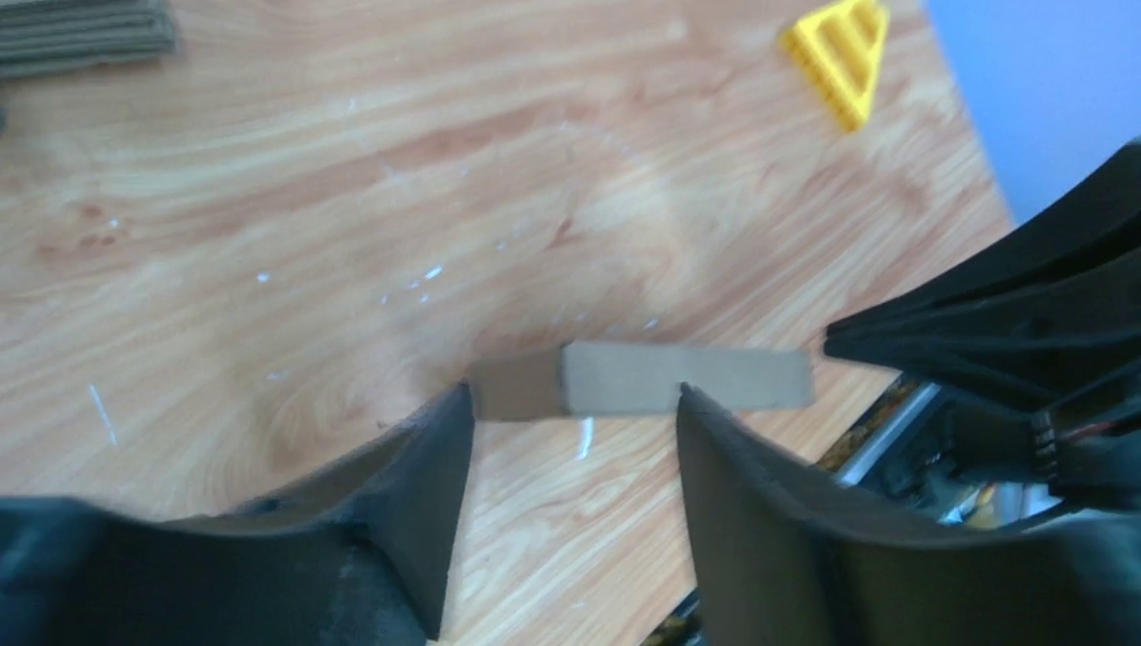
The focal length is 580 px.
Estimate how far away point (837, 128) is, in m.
0.46
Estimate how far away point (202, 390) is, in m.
0.21
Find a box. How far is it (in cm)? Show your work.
Location: (584, 377)
Edges: (639, 344), (642, 413)
Span in the image = √((642 - 639)² + (413 - 344)²) = 69 px
Physical span ≈ 2.5 cm
Depth = focal length · physical span / span in the image = 580 · 2.5 / 69 = 21.0 cm
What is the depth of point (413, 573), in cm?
9.2
